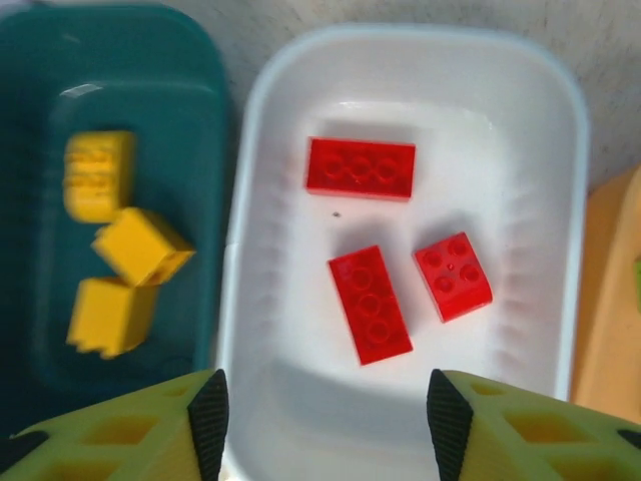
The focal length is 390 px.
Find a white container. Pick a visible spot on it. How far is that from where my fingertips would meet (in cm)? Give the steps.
Where the fingertips would meet: at (327, 390), depth: about 9.3 cm
White container: at (250, 200), depth: about 20.2 cm
Forward = object depth - fingertip depth = 20.2 - 9.3 = 10.9 cm
Right of the fingertips: about -3.8 cm
Down from the fingertips: about -5.7 cm
Distance = sqrt(forward^2 + right^2 + down^2) = sqrt(10.9^2 + (-3.8)^2 + (-5.7)^2) = 12.9 cm
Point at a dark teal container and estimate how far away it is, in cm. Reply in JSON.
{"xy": [40, 100], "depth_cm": 25.9}
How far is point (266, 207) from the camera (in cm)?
23.1
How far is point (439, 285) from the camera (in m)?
0.224
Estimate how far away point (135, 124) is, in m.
0.272
